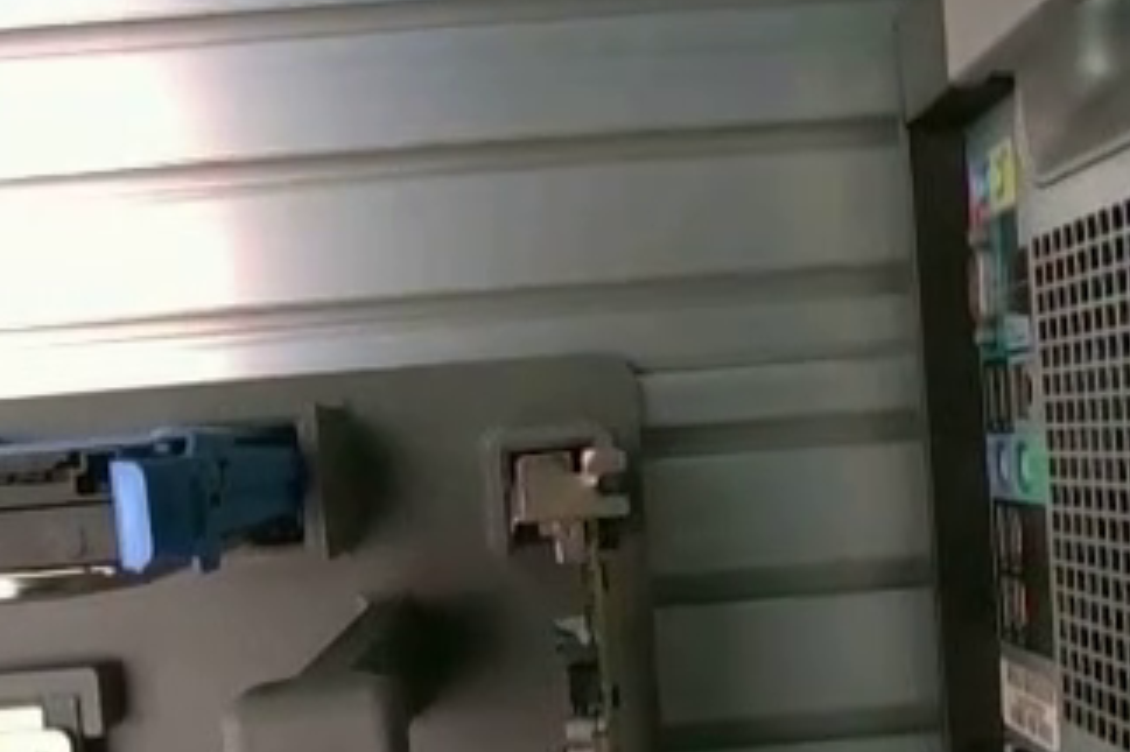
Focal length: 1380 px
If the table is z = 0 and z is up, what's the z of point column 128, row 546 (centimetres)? It's 16.5 cm up.
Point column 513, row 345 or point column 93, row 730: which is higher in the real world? It's point column 93, row 730.
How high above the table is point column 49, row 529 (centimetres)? It's 15.6 cm up.
